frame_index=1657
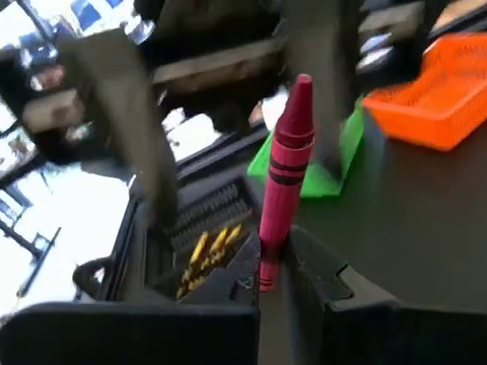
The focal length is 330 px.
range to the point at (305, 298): 3 inches.
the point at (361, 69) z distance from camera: 6 inches.
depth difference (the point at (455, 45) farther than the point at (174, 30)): 12 inches.
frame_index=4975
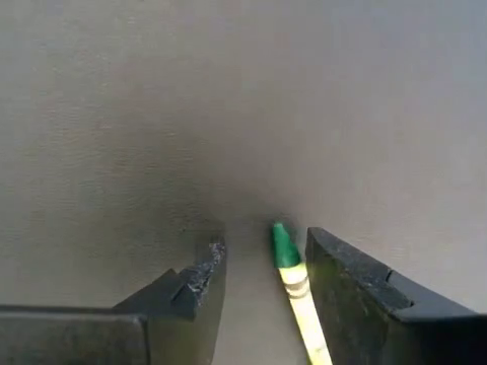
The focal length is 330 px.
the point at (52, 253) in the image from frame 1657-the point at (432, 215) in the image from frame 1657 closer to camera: The point at (432, 215) in the image from frame 1657.
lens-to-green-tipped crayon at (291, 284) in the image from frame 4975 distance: 4 inches.
